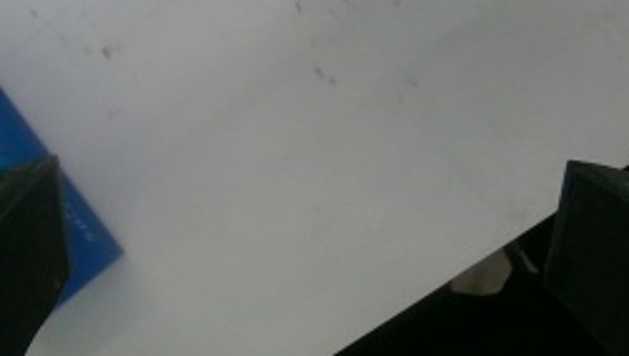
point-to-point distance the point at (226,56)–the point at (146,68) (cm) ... 5.5
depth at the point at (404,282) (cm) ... 37.9
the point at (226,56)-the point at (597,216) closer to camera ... point at (597,216)
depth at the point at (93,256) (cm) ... 33.2
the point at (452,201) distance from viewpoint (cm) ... 37.2
